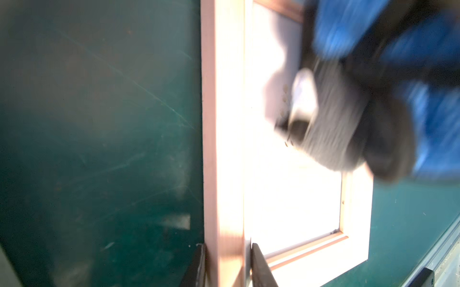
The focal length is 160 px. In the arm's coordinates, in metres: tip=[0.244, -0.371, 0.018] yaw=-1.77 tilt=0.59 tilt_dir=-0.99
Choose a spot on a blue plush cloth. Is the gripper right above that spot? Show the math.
Blue plush cloth: at (417, 48)
Going straight down, the gripper lands at: (228, 239)
Error right in the picture ~ 0.054 m
Error up in the picture ~ 0.088 m
Picture right, in the arm's axes = (cos(yaw), sin(yaw)) = (cos(-1.77), sin(-1.77)) = (-0.198, -0.980)
Picture up, in the arm's axes = (-sin(yaw), cos(yaw)) = (0.980, -0.198)
Move = error right * picture right + error up * picture up = 0.054 * (-0.198, -0.980) + 0.088 * (0.980, -0.198) = (0.076, -0.070) m
New position = tip + move = (0.244, -0.371) + (0.076, -0.070) = (0.320, -0.441) m
Length of the move = sqrt(0.076**2 + (-0.070)**2) = 0.103 m
Lined up (within 0.02 m)? 0.103 >= 0.02, so no
